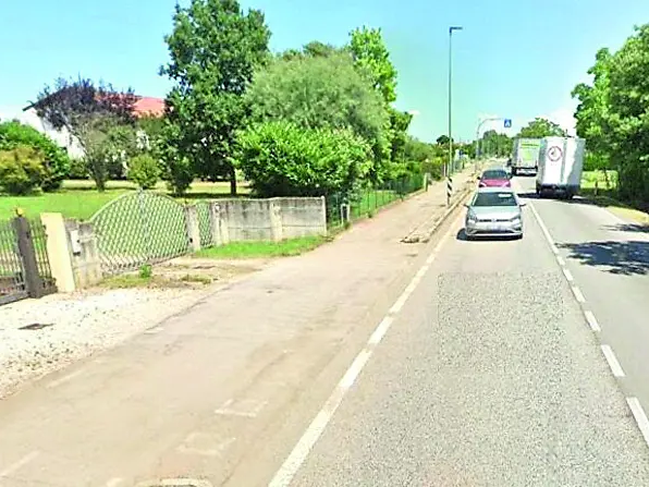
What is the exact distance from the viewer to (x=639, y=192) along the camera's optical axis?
28425 millimetres

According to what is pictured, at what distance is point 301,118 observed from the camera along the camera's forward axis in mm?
22515

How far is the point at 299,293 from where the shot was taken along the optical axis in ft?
31.8

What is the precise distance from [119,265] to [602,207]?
24500mm

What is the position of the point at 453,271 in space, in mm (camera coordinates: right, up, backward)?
(2951, -647, -11172)

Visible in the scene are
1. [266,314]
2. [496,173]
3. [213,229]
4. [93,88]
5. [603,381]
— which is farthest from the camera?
[93,88]

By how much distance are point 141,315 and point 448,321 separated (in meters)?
5.25

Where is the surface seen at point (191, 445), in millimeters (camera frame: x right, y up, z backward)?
(-1180, -1781, -4316)

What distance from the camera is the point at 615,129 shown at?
946 inches

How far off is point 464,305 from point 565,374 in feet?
9.69

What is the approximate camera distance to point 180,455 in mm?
4144

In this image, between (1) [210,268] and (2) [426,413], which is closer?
(2) [426,413]

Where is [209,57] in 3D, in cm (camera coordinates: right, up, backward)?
(-794, 1286, -3372)

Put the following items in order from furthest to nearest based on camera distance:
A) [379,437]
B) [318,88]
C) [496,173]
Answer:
[496,173], [318,88], [379,437]

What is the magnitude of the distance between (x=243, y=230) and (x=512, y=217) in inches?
337

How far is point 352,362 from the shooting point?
6074mm

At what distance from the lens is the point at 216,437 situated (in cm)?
443

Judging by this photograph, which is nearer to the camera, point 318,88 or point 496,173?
point 318,88

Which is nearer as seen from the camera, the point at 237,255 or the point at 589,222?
the point at 237,255

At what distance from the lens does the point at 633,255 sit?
42.1 feet

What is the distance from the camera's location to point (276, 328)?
756cm

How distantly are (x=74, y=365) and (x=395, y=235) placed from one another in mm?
12189

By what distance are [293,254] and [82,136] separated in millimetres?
32778
